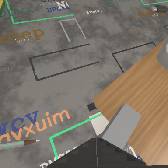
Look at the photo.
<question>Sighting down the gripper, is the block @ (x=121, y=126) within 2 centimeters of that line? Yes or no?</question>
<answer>no</answer>
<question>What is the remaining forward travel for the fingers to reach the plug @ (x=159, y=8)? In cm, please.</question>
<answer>23.1 centimeters</answer>
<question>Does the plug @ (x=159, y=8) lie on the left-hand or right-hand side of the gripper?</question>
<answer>right</answer>
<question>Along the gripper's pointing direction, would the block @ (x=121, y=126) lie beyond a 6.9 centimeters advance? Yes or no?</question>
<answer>no</answer>
